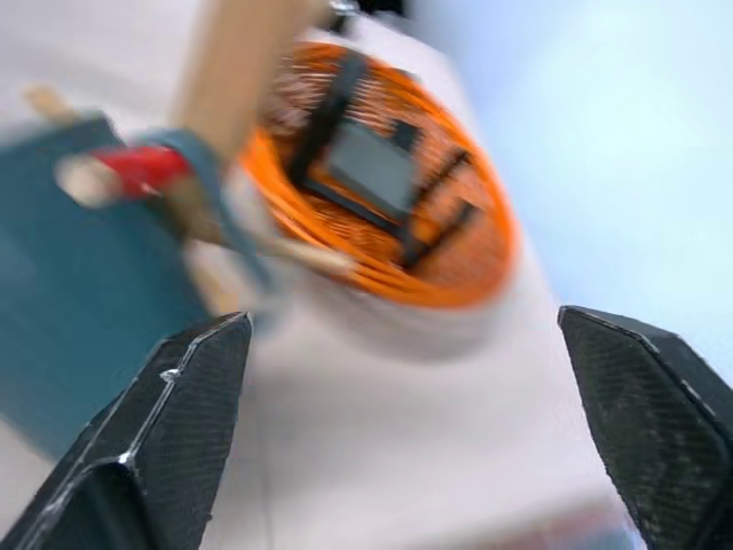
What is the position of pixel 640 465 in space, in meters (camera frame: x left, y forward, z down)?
(-0.046, 0.073, 0.031)

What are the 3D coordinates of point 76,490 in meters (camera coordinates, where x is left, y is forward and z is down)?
(0.034, 0.053, 0.026)

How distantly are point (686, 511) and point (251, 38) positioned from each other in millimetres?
135

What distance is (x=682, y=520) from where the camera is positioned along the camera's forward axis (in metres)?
0.06

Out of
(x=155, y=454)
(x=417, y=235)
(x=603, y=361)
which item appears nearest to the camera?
(x=155, y=454)

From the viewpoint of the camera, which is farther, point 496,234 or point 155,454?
point 496,234

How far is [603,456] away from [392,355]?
0.645 ft

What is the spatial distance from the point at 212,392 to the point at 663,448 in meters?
0.07

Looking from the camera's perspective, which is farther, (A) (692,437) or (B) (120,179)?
(B) (120,179)

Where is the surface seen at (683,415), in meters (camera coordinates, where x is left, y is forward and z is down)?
(-0.046, 0.064, 0.020)

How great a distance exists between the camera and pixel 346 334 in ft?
0.89

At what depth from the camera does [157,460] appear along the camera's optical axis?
6.1cm

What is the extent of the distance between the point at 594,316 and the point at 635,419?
22 millimetres

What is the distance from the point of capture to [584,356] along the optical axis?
9.3 cm

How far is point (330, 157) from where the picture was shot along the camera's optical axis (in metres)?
0.34

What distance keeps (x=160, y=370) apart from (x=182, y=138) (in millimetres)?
83

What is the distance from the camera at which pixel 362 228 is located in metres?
0.32

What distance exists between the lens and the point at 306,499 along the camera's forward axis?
0.21 metres

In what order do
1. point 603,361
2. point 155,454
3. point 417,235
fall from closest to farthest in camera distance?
1. point 155,454
2. point 603,361
3. point 417,235

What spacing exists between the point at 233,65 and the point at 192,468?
104 mm

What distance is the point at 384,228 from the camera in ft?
1.09

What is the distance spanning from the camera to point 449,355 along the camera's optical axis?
0.30m
